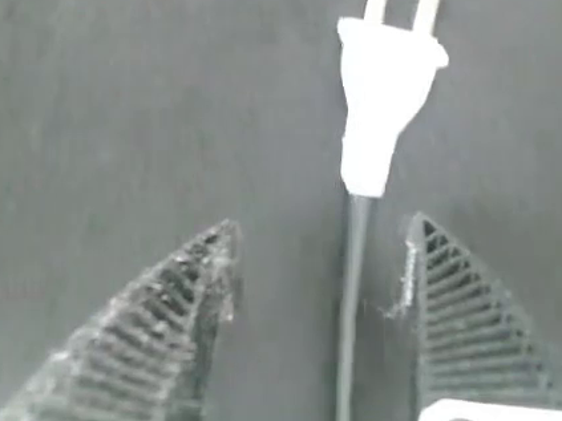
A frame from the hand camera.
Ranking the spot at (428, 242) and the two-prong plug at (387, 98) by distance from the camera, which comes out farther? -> I'd go with the two-prong plug at (387, 98).
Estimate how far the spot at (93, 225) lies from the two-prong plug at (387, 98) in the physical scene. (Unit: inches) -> Somewhere around 3.1 inches.
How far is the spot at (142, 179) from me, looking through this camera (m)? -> Maybe 0.148 meters.
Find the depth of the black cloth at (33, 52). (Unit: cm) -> 14.0 centimeters.
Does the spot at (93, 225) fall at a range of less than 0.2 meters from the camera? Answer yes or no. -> Yes.
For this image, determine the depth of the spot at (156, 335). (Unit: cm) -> Approximately 9.5 centimeters.
